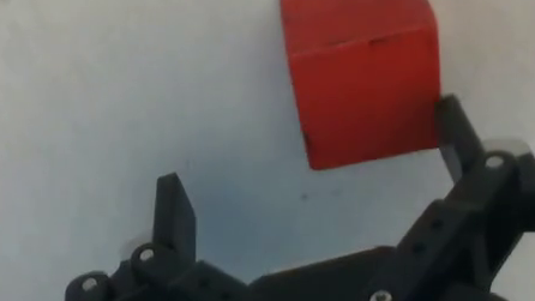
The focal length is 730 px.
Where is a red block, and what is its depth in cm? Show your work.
Pixel: (362, 64)
Edge pixels: (292, 80), (438, 50)
Apparent span = sqrt((438 - 292)^2 + (80 - 50)^2) = 149 px
Physical span ≈ 4.7 cm
Distance = focal length * physical span / apparent span = 730 * 4.7 / 149 = 23.0 cm
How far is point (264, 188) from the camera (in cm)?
34.2
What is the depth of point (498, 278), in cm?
38.6
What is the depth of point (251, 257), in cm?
37.2
